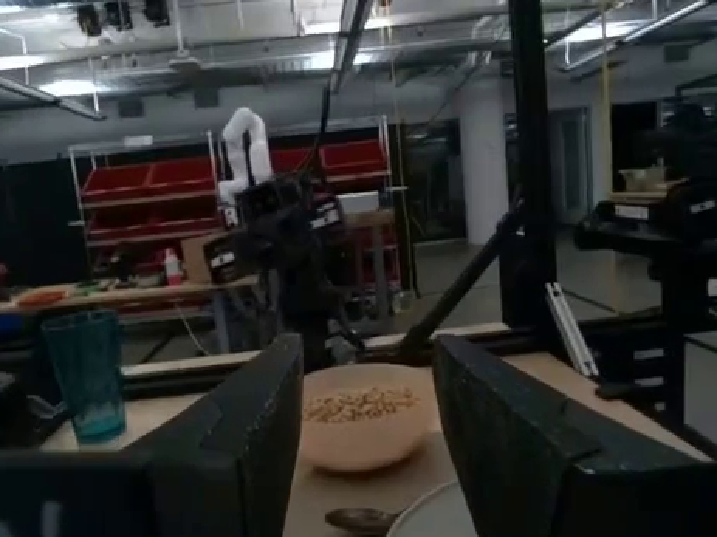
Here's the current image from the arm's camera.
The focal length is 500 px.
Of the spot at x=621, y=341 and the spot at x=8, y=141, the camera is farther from the spot at x=8, y=141.
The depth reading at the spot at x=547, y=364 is 0.75 metres.
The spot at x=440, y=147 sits 5.04 metres from the camera.
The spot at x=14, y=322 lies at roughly 2.68 metres from the camera.
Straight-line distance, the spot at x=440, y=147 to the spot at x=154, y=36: 2.82 metres.
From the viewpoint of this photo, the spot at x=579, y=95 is 4.79 metres away.
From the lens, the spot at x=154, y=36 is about 4.28 metres away.
